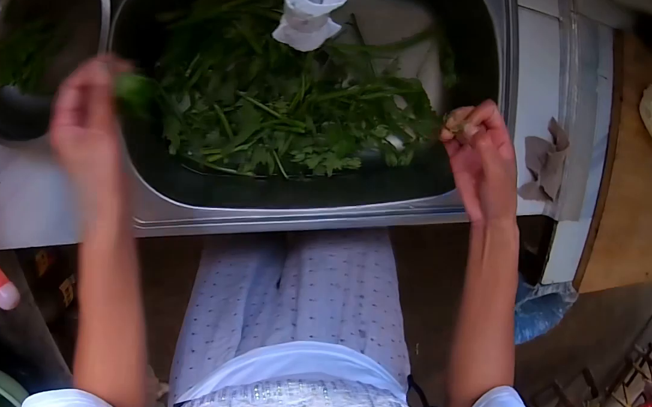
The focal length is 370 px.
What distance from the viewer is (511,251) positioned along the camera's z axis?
13.62 inches

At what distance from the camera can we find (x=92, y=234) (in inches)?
9.88

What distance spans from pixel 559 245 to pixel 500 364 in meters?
0.283

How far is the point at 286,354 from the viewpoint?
0.381 m

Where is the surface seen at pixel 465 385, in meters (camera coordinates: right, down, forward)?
(0.163, 0.194, 0.356)

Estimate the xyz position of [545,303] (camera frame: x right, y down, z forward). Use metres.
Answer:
(0.472, 0.189, 0.659)

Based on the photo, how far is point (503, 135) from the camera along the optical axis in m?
0.336

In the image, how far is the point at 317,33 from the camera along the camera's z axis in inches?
7.54

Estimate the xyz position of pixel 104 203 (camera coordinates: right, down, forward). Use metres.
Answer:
(-0.169, -0.003, 0.248)

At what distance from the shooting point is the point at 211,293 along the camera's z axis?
538mm

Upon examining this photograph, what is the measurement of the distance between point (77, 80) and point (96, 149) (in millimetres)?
64

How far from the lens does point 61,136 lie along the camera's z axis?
9.24 inches

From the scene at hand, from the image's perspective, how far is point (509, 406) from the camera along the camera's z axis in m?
0.285

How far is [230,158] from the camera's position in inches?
20.98
